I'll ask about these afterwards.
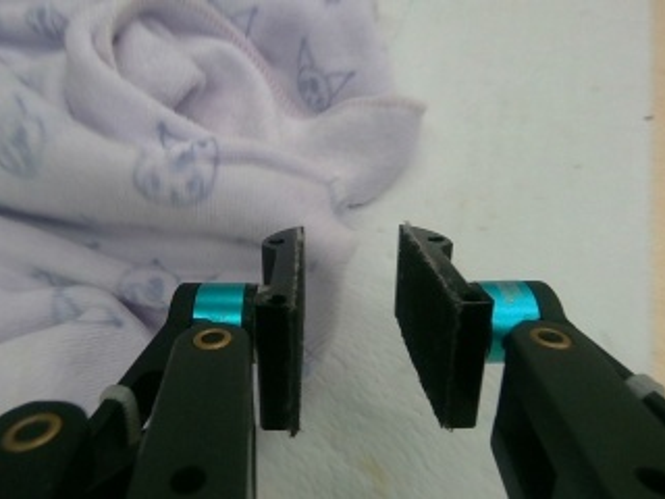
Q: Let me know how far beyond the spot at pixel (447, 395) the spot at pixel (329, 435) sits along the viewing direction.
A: Approx. 53 mm
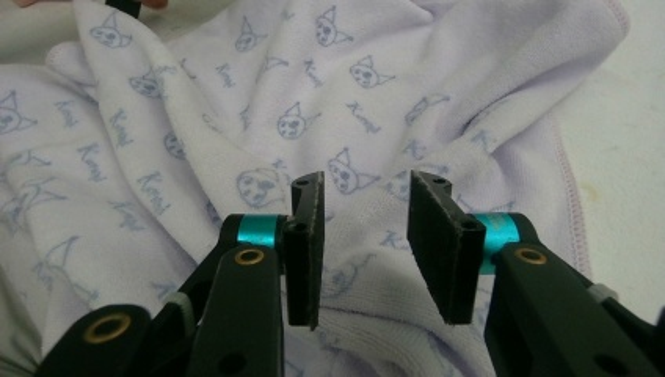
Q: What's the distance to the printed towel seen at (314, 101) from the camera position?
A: Approx. 190 mm
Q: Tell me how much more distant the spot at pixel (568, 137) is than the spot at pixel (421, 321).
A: Approx. 77 mm
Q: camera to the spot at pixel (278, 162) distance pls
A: Approx. 172 mm
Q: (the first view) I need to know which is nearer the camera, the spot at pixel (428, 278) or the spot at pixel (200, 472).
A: The spot at pixel (200, 472)
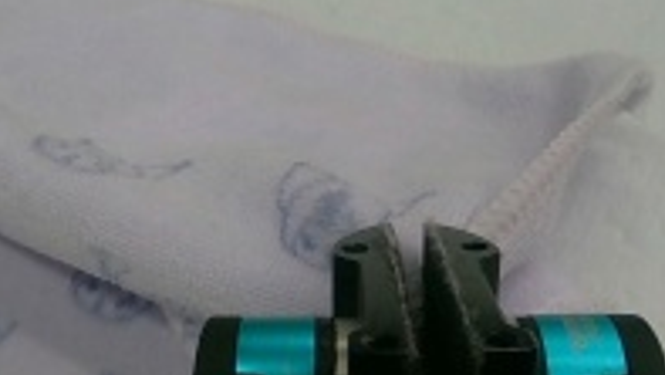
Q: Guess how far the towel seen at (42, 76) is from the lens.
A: Approx. 202 mm
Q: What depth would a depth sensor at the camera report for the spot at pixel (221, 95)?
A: Approx. 192 mm
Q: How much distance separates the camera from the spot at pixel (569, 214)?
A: Approx. 168 mm
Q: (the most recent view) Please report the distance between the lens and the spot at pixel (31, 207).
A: Approx. 159 mm
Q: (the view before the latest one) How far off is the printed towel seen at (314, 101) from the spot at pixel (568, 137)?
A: Approx. 137 mm
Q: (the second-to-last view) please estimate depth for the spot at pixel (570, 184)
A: Approx. 161 mm
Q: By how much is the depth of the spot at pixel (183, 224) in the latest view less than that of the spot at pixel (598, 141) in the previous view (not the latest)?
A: 26 mm
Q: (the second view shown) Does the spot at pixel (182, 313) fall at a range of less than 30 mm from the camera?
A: Nope
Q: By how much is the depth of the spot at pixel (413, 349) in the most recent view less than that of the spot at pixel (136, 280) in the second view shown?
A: 45 mm
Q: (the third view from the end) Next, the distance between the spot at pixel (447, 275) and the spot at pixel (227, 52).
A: Approx. 141 mm
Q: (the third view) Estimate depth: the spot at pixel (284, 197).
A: Approx. 162 mm
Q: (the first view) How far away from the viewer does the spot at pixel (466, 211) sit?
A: Approx. 185 mm
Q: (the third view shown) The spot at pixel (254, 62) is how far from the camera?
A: Approx. 201 mm
